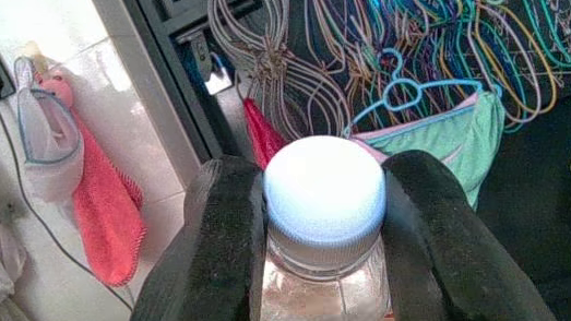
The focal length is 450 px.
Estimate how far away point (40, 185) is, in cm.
73.2
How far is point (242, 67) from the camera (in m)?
0.808
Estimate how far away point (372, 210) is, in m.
0.089
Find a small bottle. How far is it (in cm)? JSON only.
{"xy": [325, 296], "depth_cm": 11.2}
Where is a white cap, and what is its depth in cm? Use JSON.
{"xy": [323, 181], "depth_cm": 9.2}
